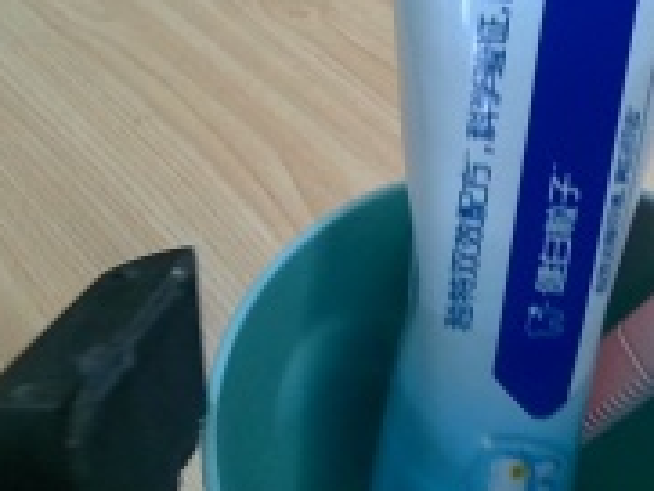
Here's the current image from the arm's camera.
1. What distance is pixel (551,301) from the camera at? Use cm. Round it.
10
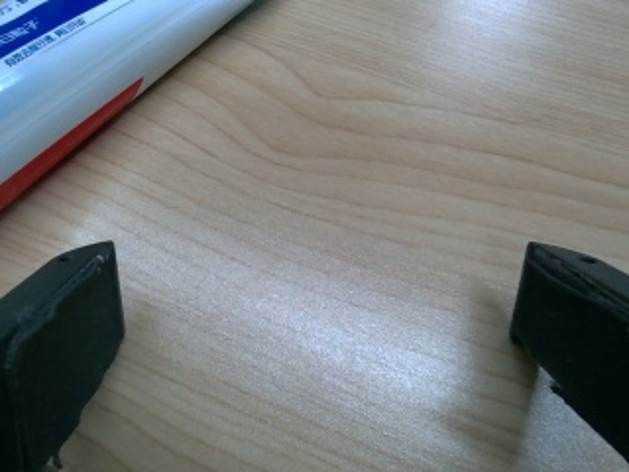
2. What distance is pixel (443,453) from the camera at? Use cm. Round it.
9
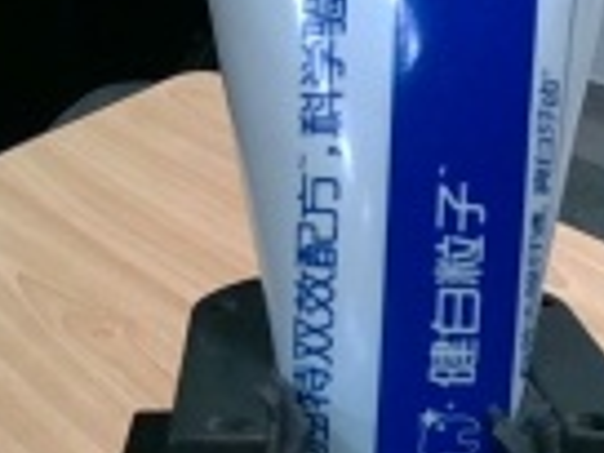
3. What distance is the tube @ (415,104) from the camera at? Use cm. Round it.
8
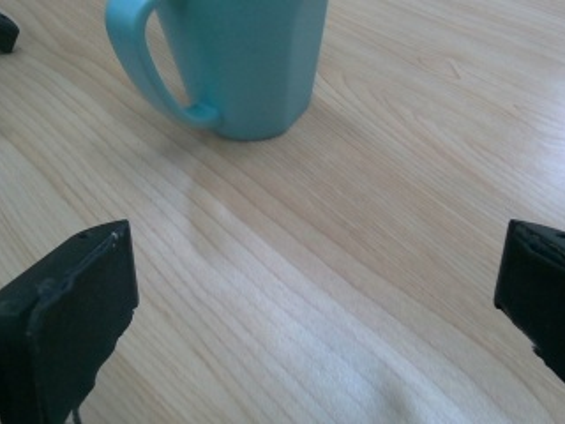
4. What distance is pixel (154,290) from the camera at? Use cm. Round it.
17
